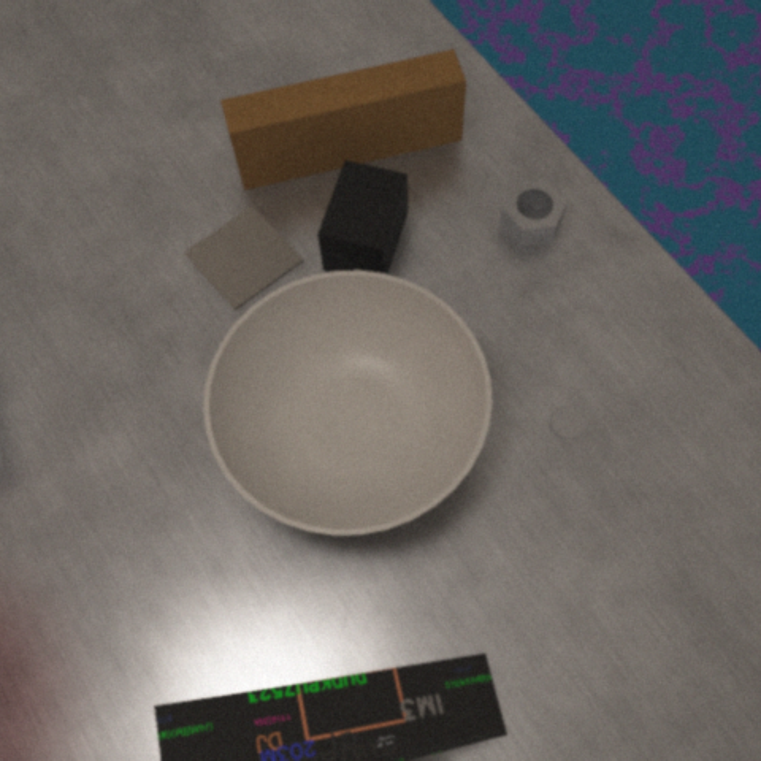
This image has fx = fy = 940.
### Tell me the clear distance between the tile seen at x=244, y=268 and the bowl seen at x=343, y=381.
Roughly 4.9 centimeters

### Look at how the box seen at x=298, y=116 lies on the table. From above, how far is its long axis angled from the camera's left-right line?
Roughly 15°

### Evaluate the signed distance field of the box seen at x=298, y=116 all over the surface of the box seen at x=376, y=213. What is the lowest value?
Roughly 2.7 centimeters

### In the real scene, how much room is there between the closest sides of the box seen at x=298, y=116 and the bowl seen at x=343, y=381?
Roughly 11.2 centimeters

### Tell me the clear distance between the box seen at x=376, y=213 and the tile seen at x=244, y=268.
Roughly 1.5 centimeters

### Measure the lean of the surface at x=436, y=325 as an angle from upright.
Roughly 25°

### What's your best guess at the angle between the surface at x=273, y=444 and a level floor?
Roughly 34°

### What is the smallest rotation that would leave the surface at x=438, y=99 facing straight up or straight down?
Roughly 90°

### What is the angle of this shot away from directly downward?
Roughly 25°

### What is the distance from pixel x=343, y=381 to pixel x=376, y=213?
Roughly 10.9 centimeters

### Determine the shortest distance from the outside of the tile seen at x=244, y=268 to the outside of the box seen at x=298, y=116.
Roughly 1.6 centimeters

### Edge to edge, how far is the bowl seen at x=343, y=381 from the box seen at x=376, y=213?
Roughly 2.3 centimeters

